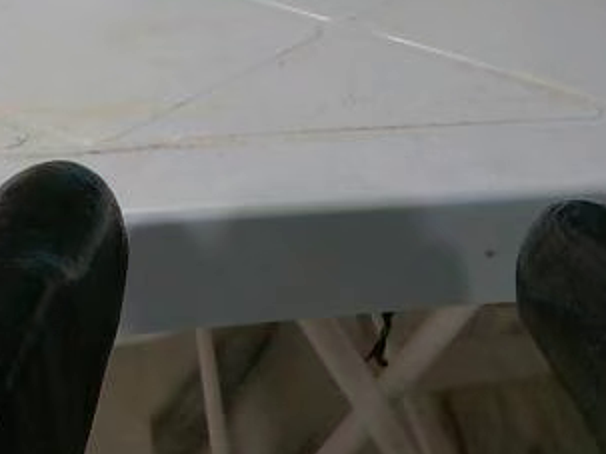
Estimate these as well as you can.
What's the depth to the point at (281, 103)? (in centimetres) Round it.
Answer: 25 centimetres
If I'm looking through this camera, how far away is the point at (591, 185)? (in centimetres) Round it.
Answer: 23 centimetres
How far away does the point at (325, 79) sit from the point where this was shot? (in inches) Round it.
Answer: 11 inches
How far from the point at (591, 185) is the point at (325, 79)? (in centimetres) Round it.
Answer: 9 centimetres
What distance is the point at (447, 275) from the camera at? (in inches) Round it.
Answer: 9 inches
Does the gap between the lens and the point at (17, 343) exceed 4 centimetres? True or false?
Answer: True
